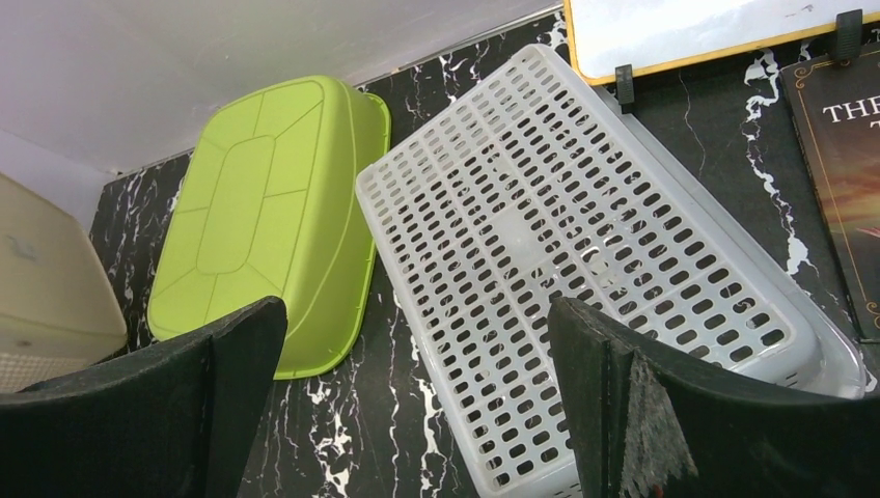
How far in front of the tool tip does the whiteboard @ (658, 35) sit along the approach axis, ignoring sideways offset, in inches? approximately 11.1 inches
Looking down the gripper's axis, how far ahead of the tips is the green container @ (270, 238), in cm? approximately 21.7 centimetres
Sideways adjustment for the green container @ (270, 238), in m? 0.157 metres left
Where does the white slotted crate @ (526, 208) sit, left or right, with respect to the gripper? right
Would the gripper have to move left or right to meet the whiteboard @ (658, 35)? right
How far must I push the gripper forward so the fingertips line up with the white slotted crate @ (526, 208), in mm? approximately 133 millimetres
